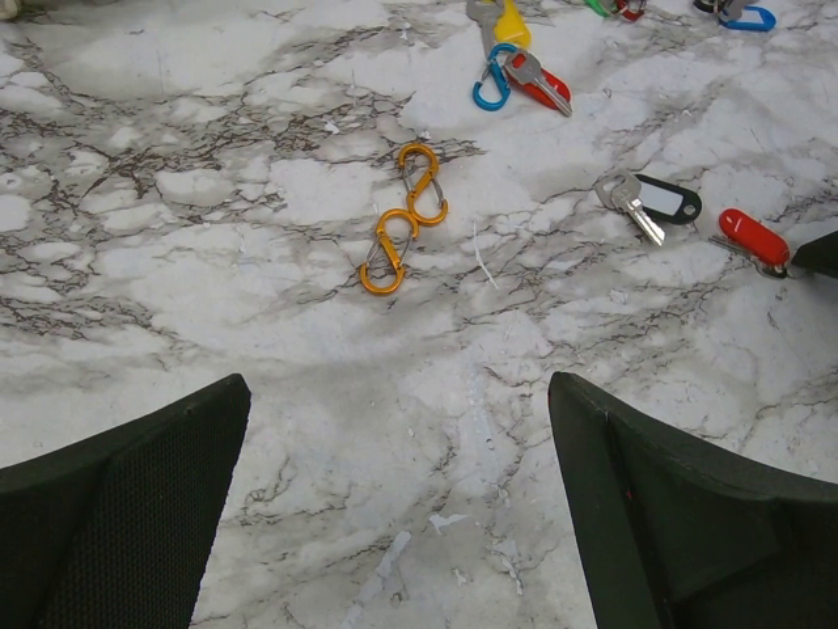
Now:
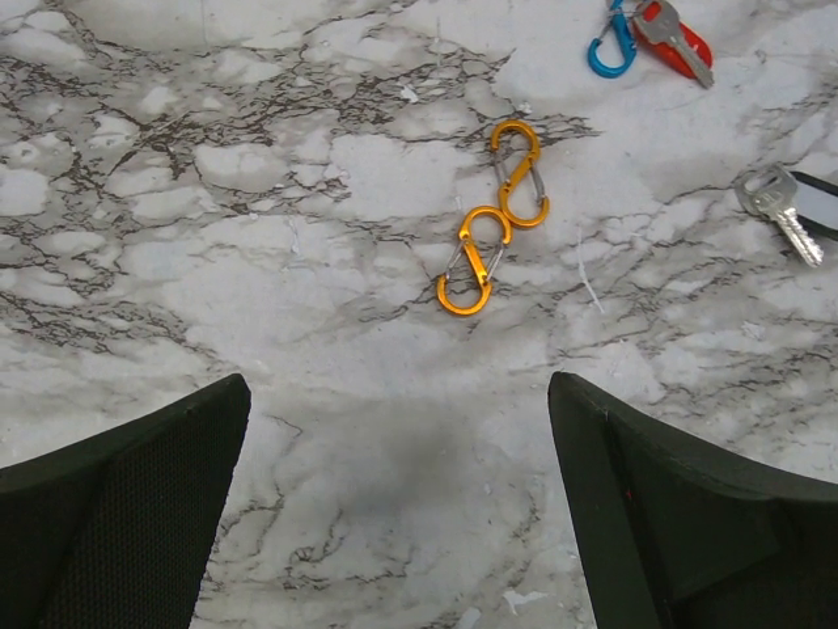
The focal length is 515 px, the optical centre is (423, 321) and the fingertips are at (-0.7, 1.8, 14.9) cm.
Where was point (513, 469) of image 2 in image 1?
[431, 415]
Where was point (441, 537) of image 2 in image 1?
[374, 474]
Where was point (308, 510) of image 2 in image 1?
[260, 458]
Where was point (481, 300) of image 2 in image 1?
[396, 282]
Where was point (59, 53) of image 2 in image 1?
[39, 103]
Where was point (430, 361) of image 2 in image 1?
[357, 332]
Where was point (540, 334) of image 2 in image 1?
[446, 307]
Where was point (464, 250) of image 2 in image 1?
[381, 244]
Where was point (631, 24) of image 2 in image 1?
[504, 70]
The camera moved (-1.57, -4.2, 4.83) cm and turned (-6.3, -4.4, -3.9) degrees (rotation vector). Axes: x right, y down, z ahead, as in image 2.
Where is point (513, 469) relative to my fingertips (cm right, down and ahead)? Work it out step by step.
Same point in image 1: (431, 415)
Lens distortion: small
With the camera's turn undone = (431, 415) rotated by (6.3, 4.4, 3.9) degrees = (466, 359)
Parallax in y = 359 - 469 = -110 px
Pixels from centre = 359 - 321 = 38 px
Depth = (focal length * move down - pixels from centre * move ahead) / parallax = (515 * (-4.2) - 38 * 4.83) / (-110) = (-2163 - 183.54) / (-110) = -2346.54 / (-110) = 21.3 cm
Right of the camera = (x - centre x) * depth / focal length = (513 - 423) * 21.3 / 515 = 3.7 cm
Down from the camera = (y - centre y) * depth / focal length = (469 - 321) * 21.3 / 515 = 6.1 cm
Offset = (right, down, depth) - fingertips = (3.7, 6.1, 21.3) - (-0.7, 1.8, 14.9) = (4.4, 4.3, 6.4) cm
Between the fingers? no
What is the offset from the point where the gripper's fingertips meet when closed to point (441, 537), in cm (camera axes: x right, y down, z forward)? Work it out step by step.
Same point in image 1: (374, 474)
Lens distortion: small
With the camera's turn undone = (374, 474) rotated by (6.3, 4.4, 3.9) degrees = (406, 411)
Parallax in y = 411 - 537 = -126 px
Pixels from centre = 411 - 321 = 90 px
Depth = (focal length * move down - pixels from centre * move ahead) / parallax = (515 * (-4.2) - 90 * 4.83) / (-126) = (-2163 - 434.7) / (-126) = -2597.7 / (-126) = 20.6 cm
Right of the camera = (x - centre x) * depth / focal length = (441 - 423) * 20.6 / 515 = 0.7 cm
Down from the camera = (y - centre y) * depth / focal length = (537 - 321) * 20.6 / 515 = 8.6 cm
Offset = (right, down, depth) - fingertips = (0.7, 8.6, 20.6) - (-0.7, 1.8, 14.9) = (1.4, 6.8, 5.7) cm
Between the fingers? no
